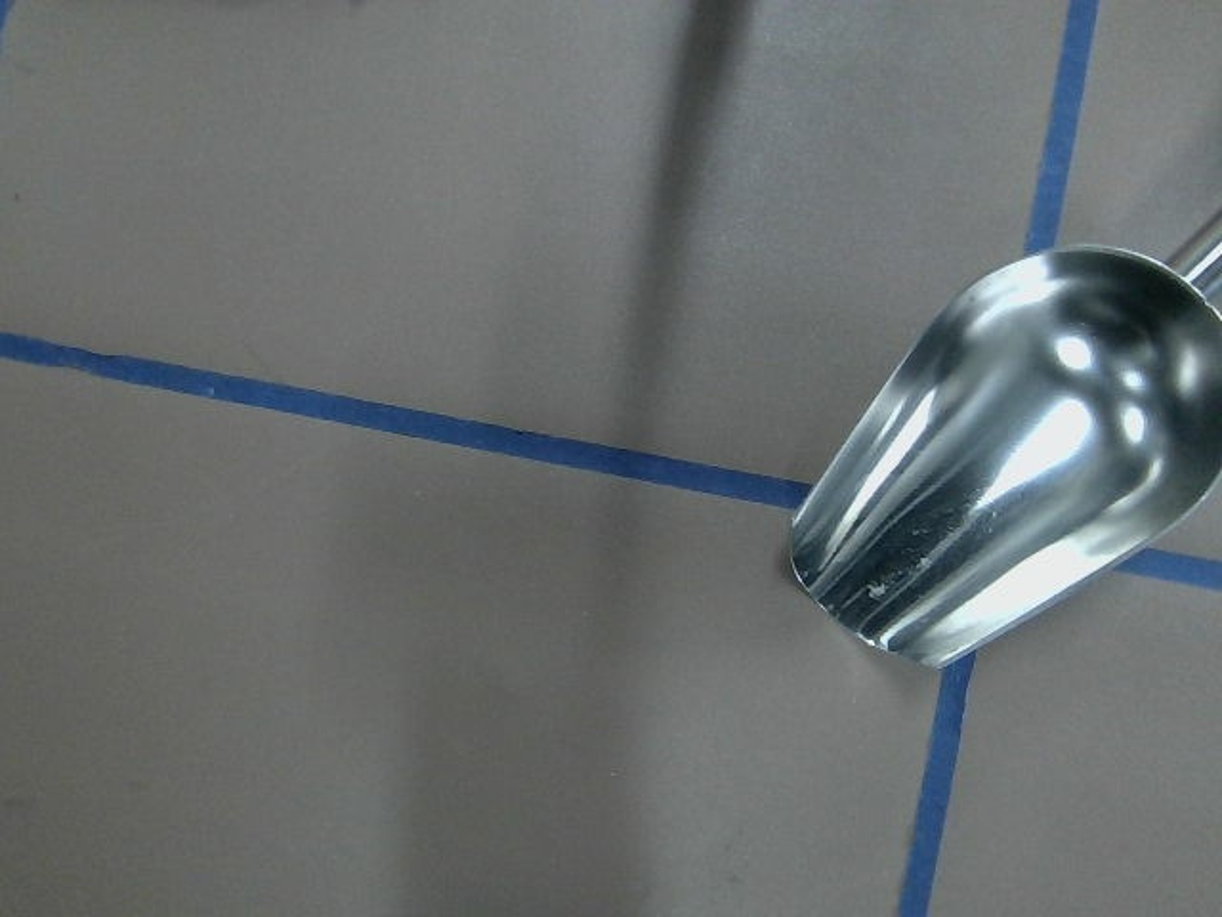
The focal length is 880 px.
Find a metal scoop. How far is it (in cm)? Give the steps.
Location: (1041, 438)
Edge pixels: (951, 302), (1115, 562)
Span in pixels = sqrt((1115 - 951)**2 + (562 - 302)**2) = 307 px
Real span ~ 9.7 cm
Depth = focal length * real span / span in pixels = 880 * 9.7 / 307 = 27.8 cm
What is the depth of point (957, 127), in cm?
31.5
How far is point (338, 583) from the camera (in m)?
0.33
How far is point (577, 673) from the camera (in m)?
0.32
